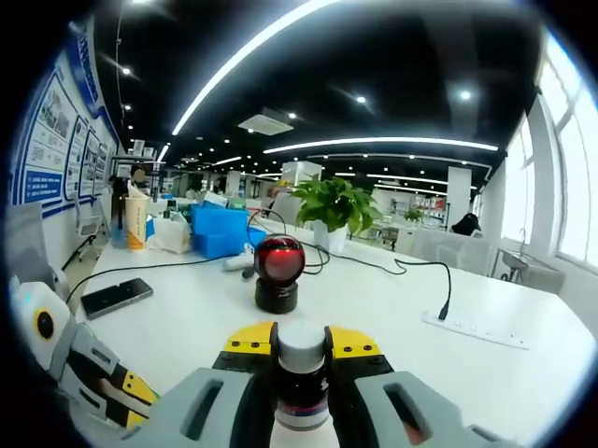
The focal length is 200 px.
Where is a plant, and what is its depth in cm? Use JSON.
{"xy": [334, 203], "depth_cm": 73.2}
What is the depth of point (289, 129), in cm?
393.4
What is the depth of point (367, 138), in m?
3.711
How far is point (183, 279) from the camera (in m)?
0.377
